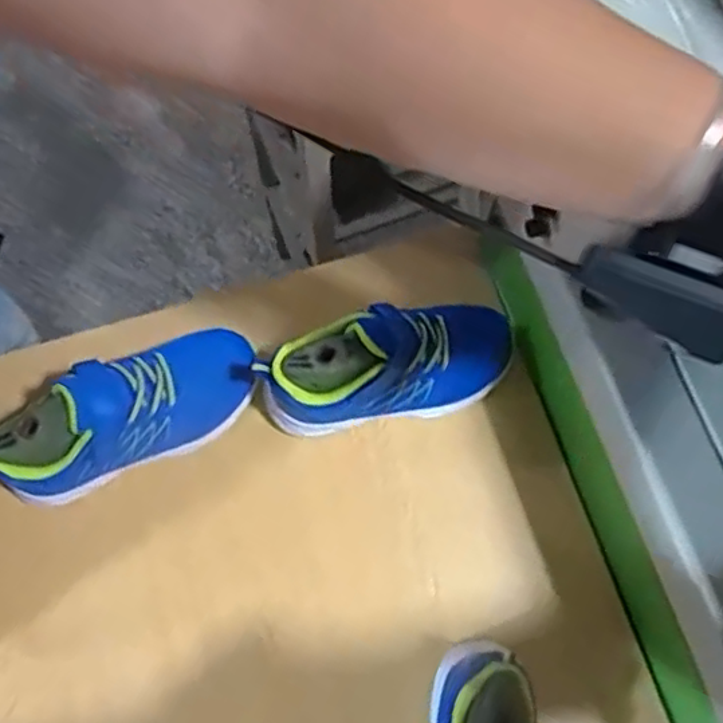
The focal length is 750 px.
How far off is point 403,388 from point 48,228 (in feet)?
3.906

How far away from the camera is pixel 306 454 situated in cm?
60.0

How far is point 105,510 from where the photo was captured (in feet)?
1.864

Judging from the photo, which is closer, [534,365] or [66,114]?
[534,365]

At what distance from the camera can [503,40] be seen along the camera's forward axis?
0.260 m

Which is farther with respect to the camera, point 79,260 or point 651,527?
point 79,260

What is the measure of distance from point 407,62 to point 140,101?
1.390m

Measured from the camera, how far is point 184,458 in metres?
0.586

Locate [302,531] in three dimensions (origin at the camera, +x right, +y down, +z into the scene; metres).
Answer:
(-0.045, 0.132, 0.577)

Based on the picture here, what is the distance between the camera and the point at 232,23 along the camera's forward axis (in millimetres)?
269

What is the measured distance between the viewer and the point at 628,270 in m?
0.307

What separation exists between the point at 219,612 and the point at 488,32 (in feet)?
1.465

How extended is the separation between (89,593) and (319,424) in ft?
0.682

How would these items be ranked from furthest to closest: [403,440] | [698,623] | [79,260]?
[79,260] → [403,440] → [698,623]

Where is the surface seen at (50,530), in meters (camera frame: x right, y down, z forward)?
(-0.231, 0.126, 0.561)

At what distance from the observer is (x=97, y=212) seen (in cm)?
149.3

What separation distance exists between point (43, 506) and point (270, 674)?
209 millimetres

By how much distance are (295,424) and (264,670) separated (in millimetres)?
180

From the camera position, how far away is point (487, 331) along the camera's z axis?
0.569 metres

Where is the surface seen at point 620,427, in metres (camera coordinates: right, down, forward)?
(0.168, 0.043, 0.479)

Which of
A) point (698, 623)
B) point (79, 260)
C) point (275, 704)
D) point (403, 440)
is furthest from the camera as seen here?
point (79, 260)

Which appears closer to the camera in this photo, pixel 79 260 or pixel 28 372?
pixel 28 372

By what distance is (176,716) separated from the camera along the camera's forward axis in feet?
1.754
